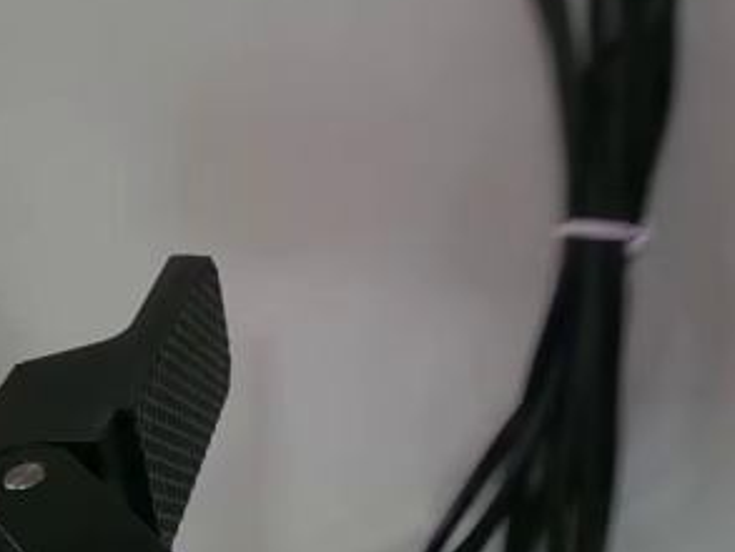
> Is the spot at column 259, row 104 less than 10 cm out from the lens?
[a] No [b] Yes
[a]
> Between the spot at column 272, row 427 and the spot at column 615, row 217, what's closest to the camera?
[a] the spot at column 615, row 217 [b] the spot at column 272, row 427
[a]
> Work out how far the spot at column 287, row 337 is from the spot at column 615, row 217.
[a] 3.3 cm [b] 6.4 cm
[b]
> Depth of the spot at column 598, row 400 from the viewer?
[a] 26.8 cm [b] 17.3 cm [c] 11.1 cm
[b]
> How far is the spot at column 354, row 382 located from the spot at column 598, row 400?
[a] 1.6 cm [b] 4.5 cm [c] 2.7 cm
[b]
